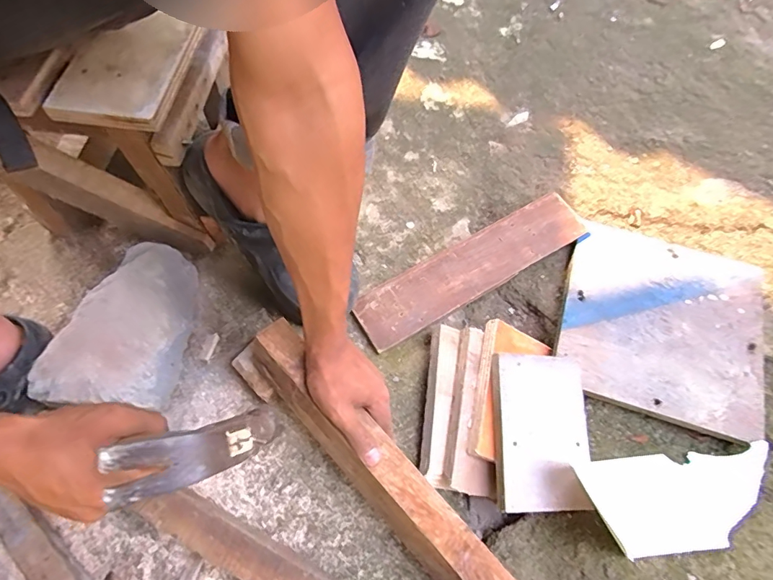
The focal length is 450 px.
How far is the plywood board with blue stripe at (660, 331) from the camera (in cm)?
59.6
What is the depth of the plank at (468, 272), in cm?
62.4
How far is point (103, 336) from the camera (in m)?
0.505
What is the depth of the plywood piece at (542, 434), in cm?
51.3
